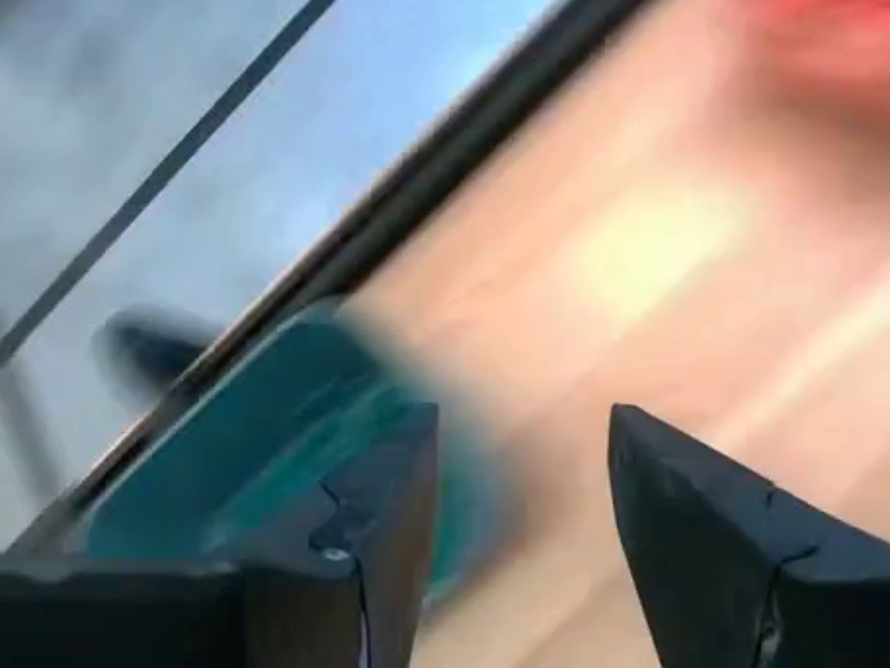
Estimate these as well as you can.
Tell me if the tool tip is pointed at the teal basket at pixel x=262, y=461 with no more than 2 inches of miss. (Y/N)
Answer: N
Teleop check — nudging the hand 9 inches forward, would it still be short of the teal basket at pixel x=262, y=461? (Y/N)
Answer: N
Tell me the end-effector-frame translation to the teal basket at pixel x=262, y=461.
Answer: 3.7 inches left, 3.3 inches down, 4.9 inches forward
